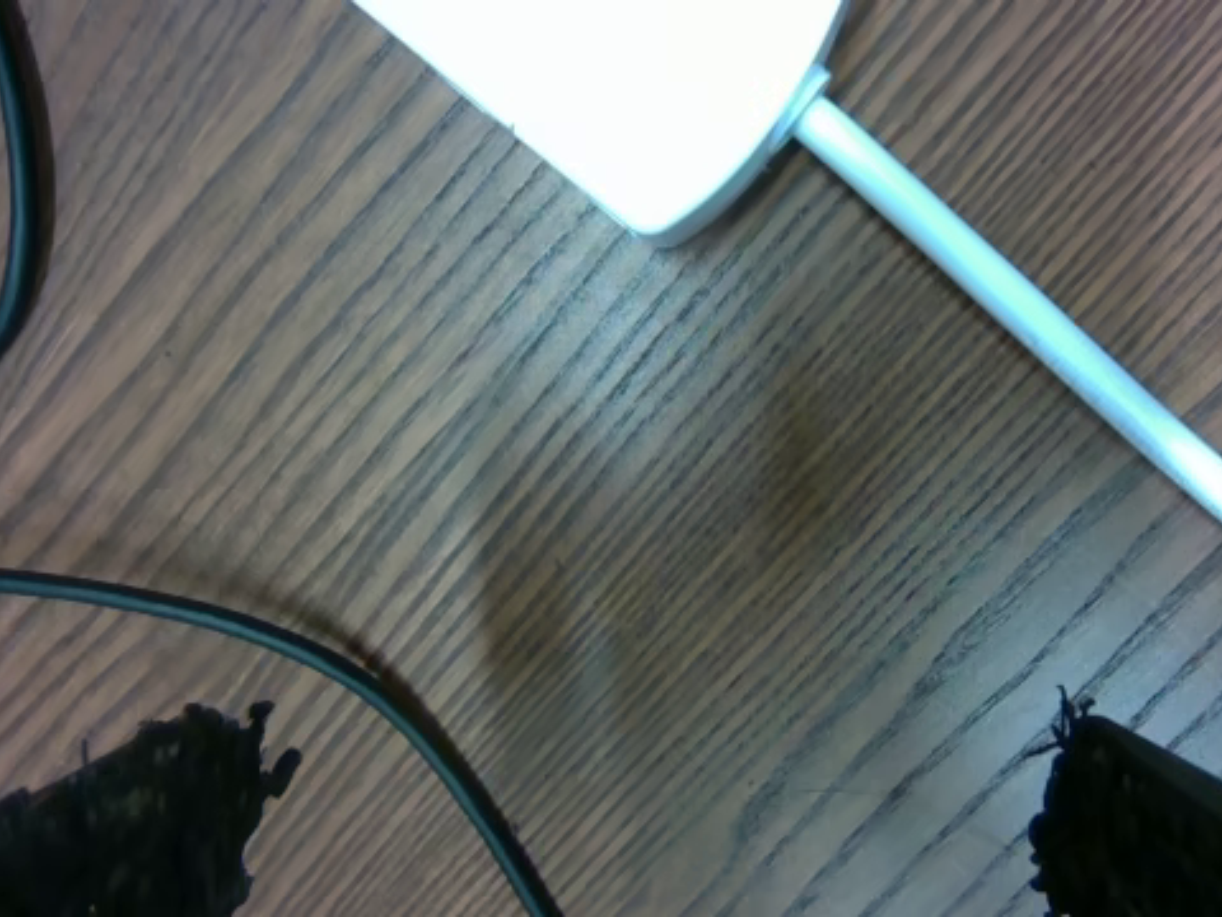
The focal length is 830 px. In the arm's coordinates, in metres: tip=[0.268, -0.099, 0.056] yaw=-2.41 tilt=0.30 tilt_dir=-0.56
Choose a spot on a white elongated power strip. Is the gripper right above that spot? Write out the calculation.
White elongated power strip: at (658, 90)
Spot straight below the gripper: (690, 585)
Offset right in the picture ≈ -0.004 m
Offset up in the picture ≈ 0.084 m
Picture right, in the arm's axes = (cos(yaw), sin(yaw)) = (cos(-2.41), sin(-2.41)) = (-0.744, -0.668)
Picture up, in the arm's axes = (-sin(yaw), cos(yaw)) = (0.668, -0.744)
Move = offset right * picture right + offset up * picture up = -0.004 * (-0.744, -0.668) + 0.084 * (0.668, -0.744) = (0.059, -0.060) m
Goal = tip + move = (0.268, -0.099) + (0.059, -0.060) = (0.327, -0.159) m
Length of the move = sqrt(0.059^2 + (-0.060)^2) = 0.084 m
Lined up (within 0.02 m)? 0.084 >= 0.02, so no
